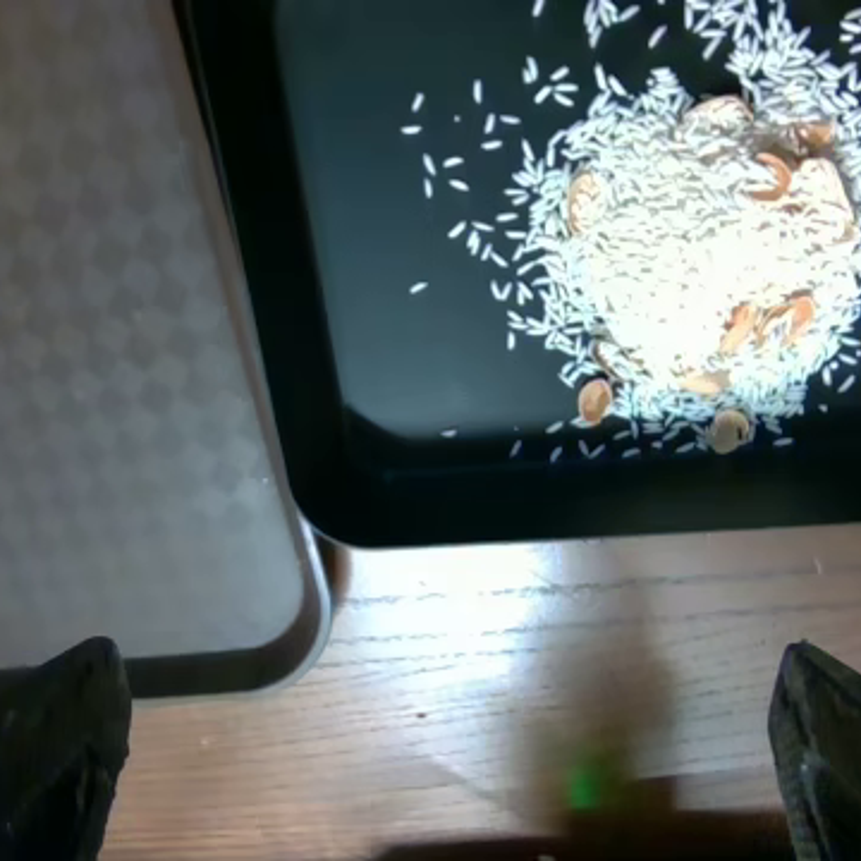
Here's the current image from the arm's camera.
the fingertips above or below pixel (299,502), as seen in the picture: below
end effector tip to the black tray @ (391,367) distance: 7 inches
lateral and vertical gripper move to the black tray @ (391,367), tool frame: left: 1 inch, down: 1 inch
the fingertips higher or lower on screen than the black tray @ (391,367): lower
